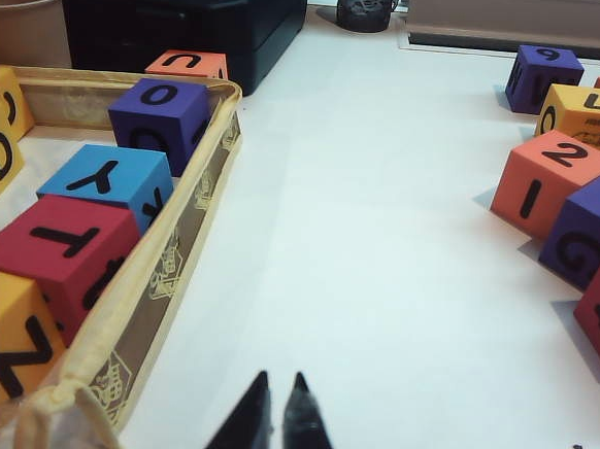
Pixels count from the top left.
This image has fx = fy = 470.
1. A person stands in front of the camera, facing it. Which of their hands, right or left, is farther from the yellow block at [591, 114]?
right
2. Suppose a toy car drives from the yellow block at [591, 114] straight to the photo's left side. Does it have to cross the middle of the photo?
yes
